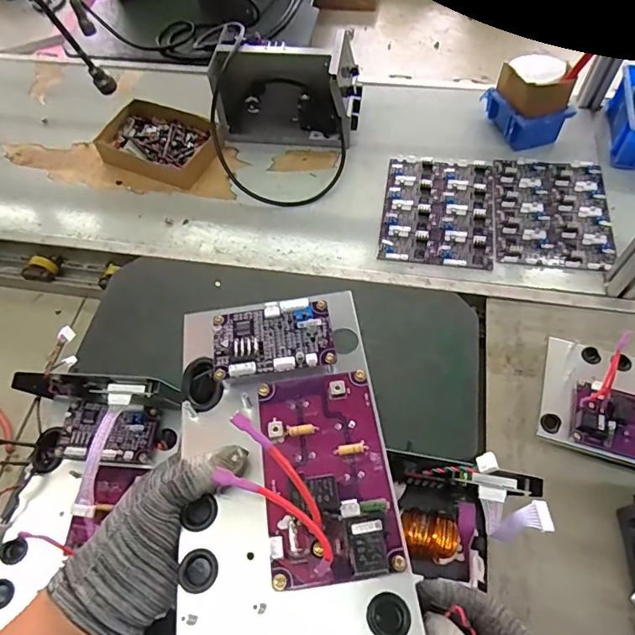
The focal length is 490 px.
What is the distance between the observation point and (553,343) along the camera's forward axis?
663 mm

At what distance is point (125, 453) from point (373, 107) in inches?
32.20

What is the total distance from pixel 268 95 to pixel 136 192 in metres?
0.31

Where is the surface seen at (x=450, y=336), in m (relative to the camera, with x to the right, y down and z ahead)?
(0.198, 0.028, 0.724)

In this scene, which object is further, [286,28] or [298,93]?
[286,28]

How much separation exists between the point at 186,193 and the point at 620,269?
73.2 cm

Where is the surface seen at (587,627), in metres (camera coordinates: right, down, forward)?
(0.301, 0.346, 0.542)

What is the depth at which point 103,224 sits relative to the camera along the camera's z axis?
2.880 ft

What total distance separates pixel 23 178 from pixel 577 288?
1048 millimetres

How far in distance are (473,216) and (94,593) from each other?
0.75m

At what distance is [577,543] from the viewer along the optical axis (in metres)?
0.59

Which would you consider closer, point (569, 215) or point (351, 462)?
point (351, 462)

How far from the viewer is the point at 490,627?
31.0cm

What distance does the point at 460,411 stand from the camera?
671 millimetres

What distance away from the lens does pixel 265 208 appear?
90.0cm

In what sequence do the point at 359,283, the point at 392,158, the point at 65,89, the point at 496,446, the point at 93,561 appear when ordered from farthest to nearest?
the point at 65,89 → the point at 392,158 → the point at 359,283 → the point at 496,446 → the point at 93,561

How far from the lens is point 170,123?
0.97 meters

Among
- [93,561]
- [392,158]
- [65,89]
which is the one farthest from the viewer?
[65,89]

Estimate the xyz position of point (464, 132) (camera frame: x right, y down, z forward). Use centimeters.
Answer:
(29.4, -36.9, 96.9)

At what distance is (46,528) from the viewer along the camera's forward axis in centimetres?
50.3

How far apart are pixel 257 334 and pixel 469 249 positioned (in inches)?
20.89

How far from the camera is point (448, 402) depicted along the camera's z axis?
2.244 feet

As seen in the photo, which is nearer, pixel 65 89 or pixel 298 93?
pixel 298 93
